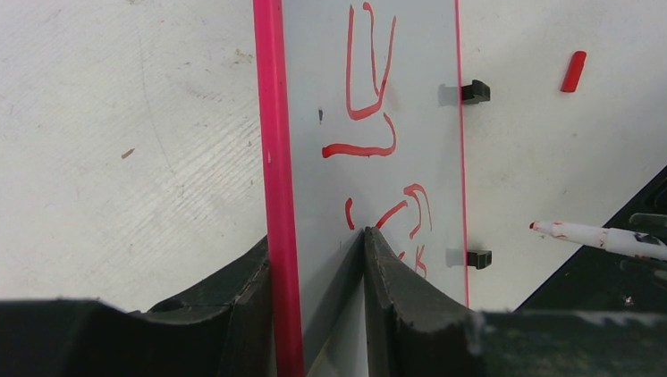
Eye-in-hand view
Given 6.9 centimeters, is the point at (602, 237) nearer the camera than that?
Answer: no
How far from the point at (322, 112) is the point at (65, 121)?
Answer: approx. 30 centimeters
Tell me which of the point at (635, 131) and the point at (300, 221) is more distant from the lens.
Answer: the point at (635, 131)
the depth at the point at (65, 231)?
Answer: approx. 32 centimeters
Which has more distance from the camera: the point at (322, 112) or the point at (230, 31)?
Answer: the point at (230, 31)
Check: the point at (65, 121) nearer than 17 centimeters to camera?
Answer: no
